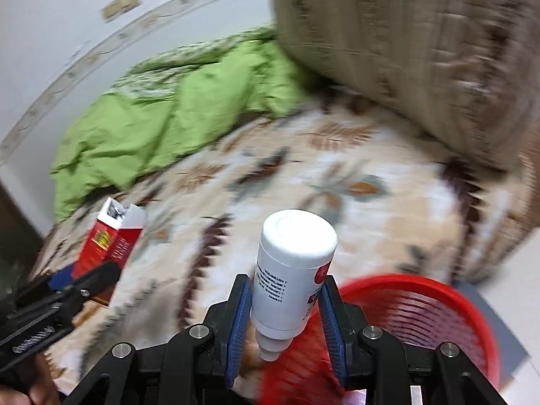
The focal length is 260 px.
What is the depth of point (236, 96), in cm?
73.4
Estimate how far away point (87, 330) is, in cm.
32.3
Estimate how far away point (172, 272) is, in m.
0.368
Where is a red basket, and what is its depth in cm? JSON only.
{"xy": [436, 294], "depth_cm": 20.8}
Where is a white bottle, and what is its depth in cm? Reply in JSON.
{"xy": [289, 277], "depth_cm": 10.1}
